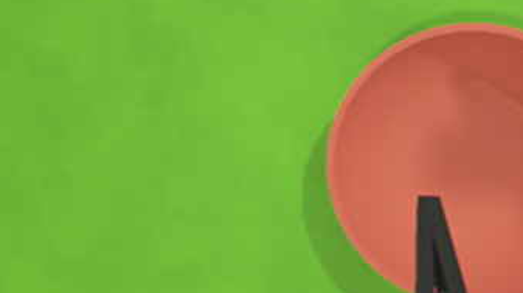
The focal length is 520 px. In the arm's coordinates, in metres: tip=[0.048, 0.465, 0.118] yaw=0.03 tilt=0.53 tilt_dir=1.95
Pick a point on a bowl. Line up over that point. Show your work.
Bowl: at (478, 152)
Where the gripper would land: (467, 136)
Offset right in the image ≈ 0.005 m
Offset up in the image ≈ -0.007 m
Image right, in the arm's axes = (cos(yaw), sin(yaw)) = (cos(0.03), sin(0.03)) = (1.000, 0.030)
Image up, in the arm's axes = (-sin(yaw), cos(yaw)) = (-0.030, 1.000)
Move = offset right × image right + offset up × image up = 0.005 × (1.000, 0.030) + (-0.007) × (-0.030, 1.000) = (0.005, -0.007) m
Target = tip + move = (0.048, 0.465) + (0.005, -0.007) = (0.053, 0.458) m
Length of the move = √(0.005² + (-0.007)²) = 0.009 m
Already lined up (within 0.02 m)? 0.009 < 0.02, so yes
